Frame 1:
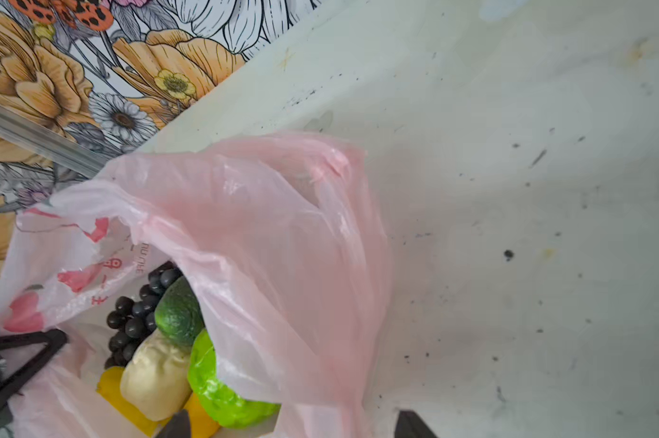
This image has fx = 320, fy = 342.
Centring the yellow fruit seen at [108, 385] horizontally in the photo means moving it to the right.
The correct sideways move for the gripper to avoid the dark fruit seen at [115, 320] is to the right.
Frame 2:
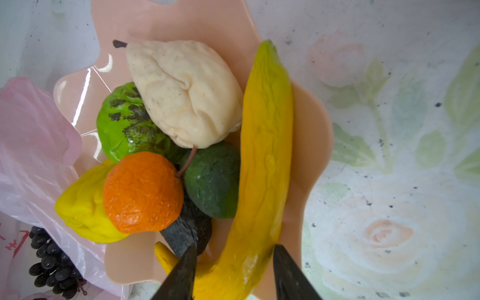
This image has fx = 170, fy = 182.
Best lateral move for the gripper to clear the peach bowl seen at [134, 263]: right.
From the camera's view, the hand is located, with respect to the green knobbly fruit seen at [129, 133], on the right.
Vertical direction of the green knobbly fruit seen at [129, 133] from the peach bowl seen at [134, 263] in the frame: up
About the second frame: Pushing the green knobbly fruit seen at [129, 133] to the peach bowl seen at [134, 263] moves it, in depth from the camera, farther
